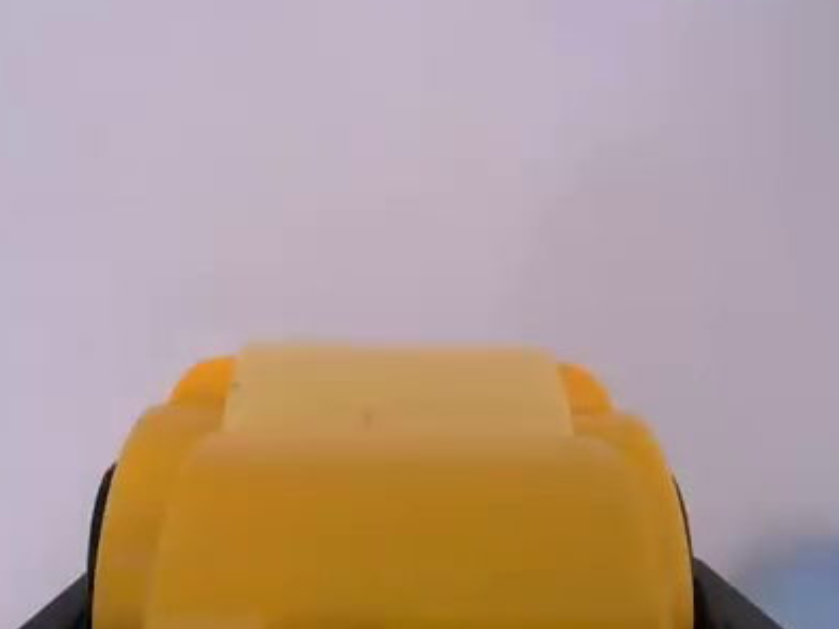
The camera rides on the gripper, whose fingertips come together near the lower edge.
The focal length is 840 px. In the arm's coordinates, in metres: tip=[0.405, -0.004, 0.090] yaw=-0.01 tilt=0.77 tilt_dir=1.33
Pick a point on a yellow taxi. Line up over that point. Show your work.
Yellow taxi: at (399, 572)
Where the gripper would land: (393, 612)
Error right in the image: about -0.006 m
Error up in the image: about 0.005 m
Image right, in the arm's axes = (cos(yaw), sin(yaw)) = (cos(-0.01), sin(-0.01)) = (1.000, -0.010)
Image up, in the arm's axes = (-sin(yaw), cos(yaw)) = (0.010, 1.000)
Move = error right * image right + error up * image up = -0.006 * (1.000, -0.010) + 0.005 * (0.010, 1.000) = (-0.006, 0.005) m
Goal = tip + move = (0.405, -0.004) + (-0.006, 0.005) = (0.399, 0.001) m
Distance to move = sqrt((-0.006)^2 + 0.005^2) = 0.008 m
Lined up before moving (within 0.02 m)? 0.008 < 0.02, so yes
